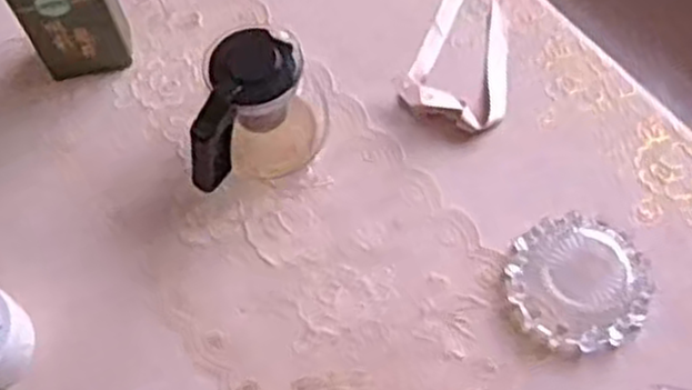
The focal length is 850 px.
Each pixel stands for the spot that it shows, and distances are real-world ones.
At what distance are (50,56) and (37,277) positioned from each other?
0.222m

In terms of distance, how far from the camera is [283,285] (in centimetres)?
79.5

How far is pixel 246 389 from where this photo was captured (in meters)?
0.753

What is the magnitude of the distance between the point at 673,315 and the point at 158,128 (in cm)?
52.6

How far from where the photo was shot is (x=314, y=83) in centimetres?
88.0

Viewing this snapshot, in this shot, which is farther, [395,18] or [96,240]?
[395,18]

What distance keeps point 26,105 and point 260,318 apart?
0.358 metres

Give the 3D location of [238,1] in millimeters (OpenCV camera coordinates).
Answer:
(-120, -214, 945)

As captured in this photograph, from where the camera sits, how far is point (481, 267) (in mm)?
792

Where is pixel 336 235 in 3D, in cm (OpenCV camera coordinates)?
(-1.0, 3.8, 81.3)

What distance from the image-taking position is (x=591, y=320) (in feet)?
2.462

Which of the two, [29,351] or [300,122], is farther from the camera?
[300,122]

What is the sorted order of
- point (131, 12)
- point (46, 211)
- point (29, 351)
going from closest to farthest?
point (29, 351) → point (46, 211) → point (131, 12)

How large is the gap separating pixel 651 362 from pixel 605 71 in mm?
306

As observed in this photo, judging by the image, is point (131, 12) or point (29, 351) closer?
point (29, 351)

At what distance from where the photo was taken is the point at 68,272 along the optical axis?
804 millimetres

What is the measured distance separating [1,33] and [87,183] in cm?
22.4

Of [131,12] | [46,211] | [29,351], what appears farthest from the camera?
[131,12]

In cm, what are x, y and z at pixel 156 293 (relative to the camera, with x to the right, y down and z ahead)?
(-17.8, 9.3, 79.6)

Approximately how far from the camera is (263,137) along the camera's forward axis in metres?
0.843

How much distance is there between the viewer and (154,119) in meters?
0.877

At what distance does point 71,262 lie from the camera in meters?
0.812

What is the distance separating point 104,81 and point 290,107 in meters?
0.214
